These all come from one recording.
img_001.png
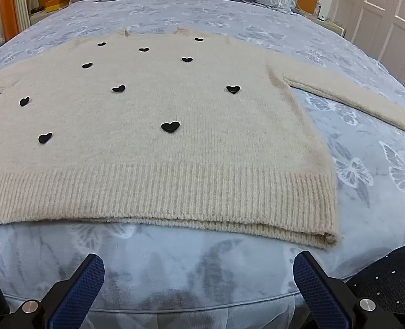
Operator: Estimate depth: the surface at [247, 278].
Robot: I'd say 16.8 cm.
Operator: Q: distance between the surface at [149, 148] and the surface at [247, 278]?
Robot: Around 15.3 cm.
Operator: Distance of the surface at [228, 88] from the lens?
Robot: It's about 32.7 cm away.
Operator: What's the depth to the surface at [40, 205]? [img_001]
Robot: Looks like 17.7 cm.
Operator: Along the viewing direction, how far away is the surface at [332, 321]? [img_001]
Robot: It's roughly 6.2 cm from the lens.
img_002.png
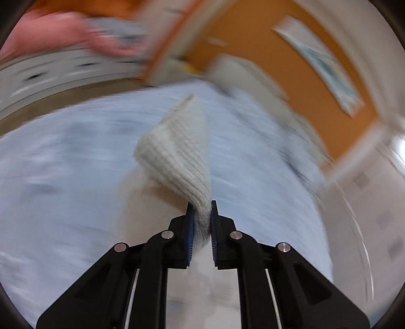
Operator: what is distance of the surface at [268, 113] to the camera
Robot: It's roughly 145.3 cm from the lens.
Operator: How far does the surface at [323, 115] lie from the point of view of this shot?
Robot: Roughly 137.5 cm.
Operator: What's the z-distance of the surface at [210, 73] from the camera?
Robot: 145.2 cm.
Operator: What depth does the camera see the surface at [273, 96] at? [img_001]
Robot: Approximately 32.7 cm.
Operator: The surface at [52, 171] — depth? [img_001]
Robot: Roughly 20.5 cm.
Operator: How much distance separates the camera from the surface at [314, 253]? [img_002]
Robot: Looks like 65.1 cm.
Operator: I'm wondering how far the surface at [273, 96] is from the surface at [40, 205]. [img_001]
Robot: Around 32.1 cm, point to point.
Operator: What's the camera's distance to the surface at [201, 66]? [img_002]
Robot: The surface at [201, 66] sits about 161.2 cm away.
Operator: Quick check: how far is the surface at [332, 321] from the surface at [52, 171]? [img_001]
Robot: Somewhere around 24.9 cm.
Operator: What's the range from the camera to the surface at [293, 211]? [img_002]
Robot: 76.8 cm from the camera.
